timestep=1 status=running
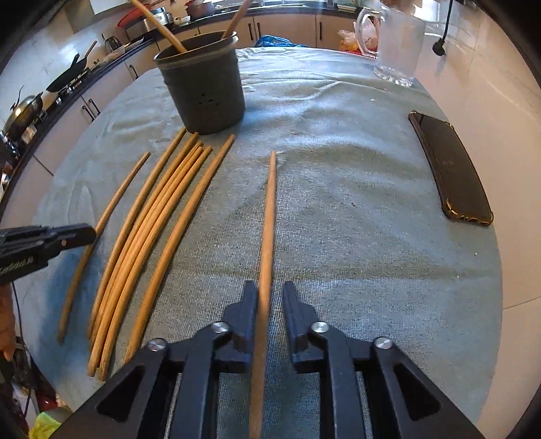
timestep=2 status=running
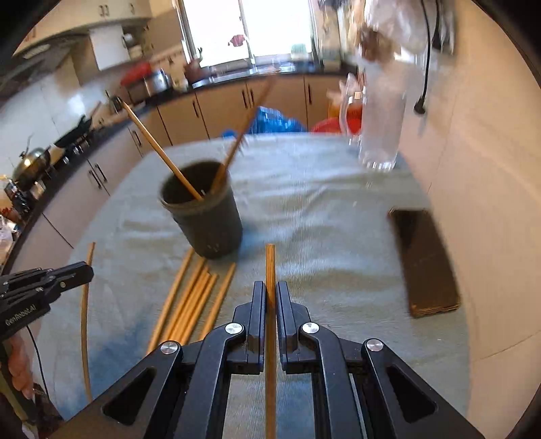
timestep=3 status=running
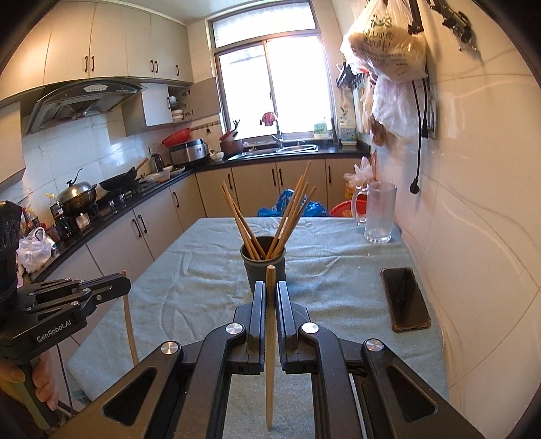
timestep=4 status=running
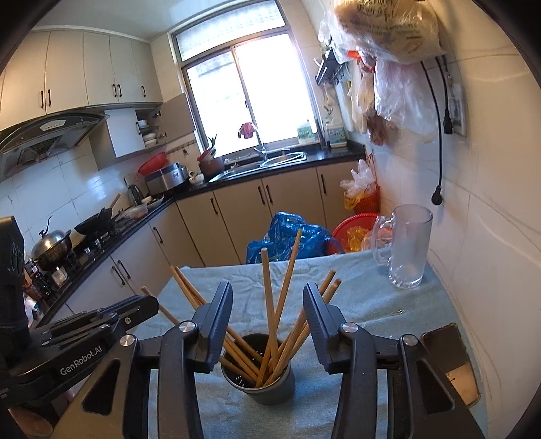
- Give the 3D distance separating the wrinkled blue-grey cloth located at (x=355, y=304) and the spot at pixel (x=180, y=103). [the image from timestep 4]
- approx. 2155 mm
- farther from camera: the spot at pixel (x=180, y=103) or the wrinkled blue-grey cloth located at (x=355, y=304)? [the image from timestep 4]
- the spot at pixel (x=180, y=103)
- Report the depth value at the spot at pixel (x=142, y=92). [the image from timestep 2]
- approx. 1085 mm
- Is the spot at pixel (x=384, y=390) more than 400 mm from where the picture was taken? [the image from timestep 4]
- nope
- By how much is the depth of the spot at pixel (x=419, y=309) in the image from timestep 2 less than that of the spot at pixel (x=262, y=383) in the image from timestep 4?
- 34 mm
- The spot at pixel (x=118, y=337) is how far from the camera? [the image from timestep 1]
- approx. 120 mm
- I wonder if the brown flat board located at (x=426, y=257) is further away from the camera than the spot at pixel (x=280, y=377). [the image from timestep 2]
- yep
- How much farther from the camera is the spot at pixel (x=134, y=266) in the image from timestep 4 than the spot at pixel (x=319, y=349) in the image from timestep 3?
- 990 mm
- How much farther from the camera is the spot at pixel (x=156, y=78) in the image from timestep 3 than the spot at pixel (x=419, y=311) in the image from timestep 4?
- 939 mm
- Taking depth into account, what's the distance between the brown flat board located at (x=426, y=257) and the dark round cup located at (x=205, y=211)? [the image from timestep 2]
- approx. 276 mm
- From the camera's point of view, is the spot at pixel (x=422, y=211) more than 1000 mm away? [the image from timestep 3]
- nope
